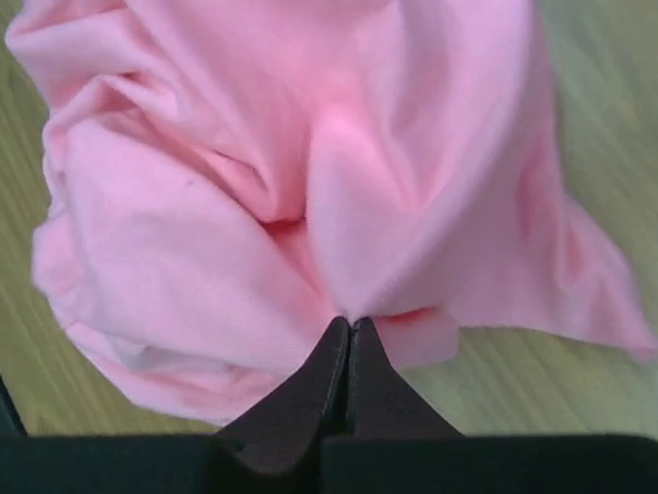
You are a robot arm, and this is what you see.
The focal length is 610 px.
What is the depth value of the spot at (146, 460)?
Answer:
The depth is 3.4 centimeters.
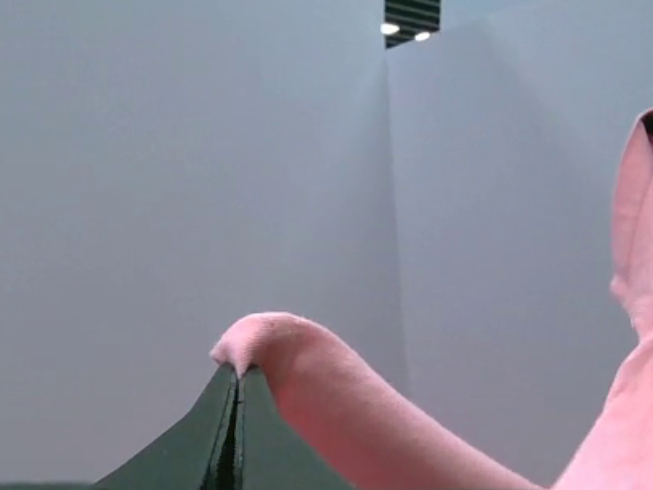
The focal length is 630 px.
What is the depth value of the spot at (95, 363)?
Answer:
The depth is 76.0 centimeters.
